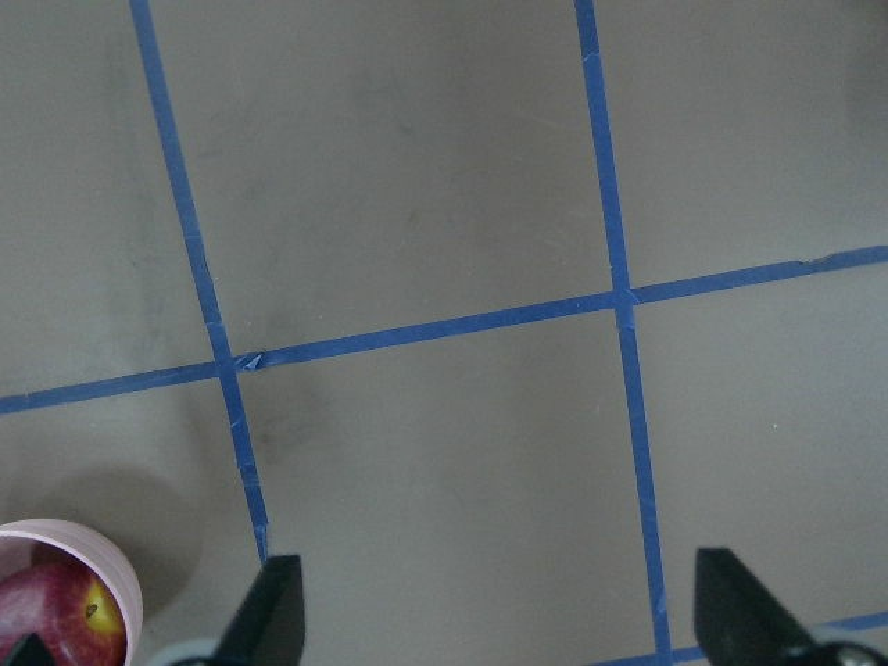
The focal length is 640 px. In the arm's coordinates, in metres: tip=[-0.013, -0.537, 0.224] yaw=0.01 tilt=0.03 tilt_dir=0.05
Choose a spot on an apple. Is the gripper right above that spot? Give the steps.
Apple: at (57, 600)
Going straight down, the gripper lands at: (460, 394)
Offset right in the picture: about -0.218 m
Offset up in the picture: about -0.095 m
Picture right, in the arm's axes = (cos(yaw), sin(yaw)) = (cos(0.01), sin(0.01)) = (1.000, 0.010)
Picture up, in the arm's axes = (-sin(yaw), cos(yaw)) = (-0.010, 1.000)
Move = offset right * picture right + offset up * picture up = -0.218 * (1.000, 0.010) + (-0.095) * (-0.010, 1.000) = (-0.217, -0.097) m
New position = tip + move = (-0.013, -0.537) + (-0.217, -0.097) = (-0.230, -0.634) m
Length of the move = sqrt((-0.217)^2 + (-0.097)^2) = 0.238 m
Lined up (within 0.02 m)? 0.238 >= 0.02, so no
